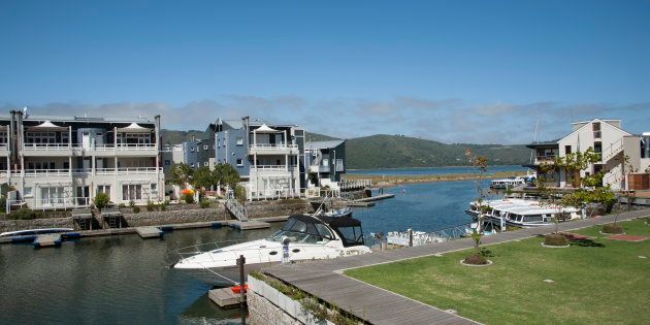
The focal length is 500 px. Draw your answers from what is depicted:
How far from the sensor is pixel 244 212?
52.6m

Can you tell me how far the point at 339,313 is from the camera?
1340 cm

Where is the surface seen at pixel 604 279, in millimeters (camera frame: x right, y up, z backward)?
(9456, -3950, -16938)

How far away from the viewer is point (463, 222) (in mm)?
52312

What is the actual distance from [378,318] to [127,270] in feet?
72.7

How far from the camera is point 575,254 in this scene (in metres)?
21.1

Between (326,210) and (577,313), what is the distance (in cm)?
4512

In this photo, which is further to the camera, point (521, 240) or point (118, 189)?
point (118, 189)

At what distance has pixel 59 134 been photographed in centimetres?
5266

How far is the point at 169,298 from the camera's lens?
2383cm

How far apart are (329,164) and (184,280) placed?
5227 centimetres

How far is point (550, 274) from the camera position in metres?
17.7

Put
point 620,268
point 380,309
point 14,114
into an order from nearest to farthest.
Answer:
point 380,309 → point 620,268 → point 14,114

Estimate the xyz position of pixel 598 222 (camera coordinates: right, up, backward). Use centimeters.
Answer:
(1665, -364, -3039)

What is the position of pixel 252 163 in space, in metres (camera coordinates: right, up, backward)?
(-9.11, -0.13, -62.62)

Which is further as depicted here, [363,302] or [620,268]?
[620,268]

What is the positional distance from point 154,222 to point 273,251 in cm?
2846

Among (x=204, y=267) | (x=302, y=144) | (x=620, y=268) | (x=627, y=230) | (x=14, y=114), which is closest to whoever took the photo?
(x=620, y=268)

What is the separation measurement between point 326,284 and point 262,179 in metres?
46.2

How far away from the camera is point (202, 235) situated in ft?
147

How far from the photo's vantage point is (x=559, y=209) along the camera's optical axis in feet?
109

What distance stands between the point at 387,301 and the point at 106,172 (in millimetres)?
45736

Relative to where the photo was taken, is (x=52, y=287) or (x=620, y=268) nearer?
(x=620, y=268)
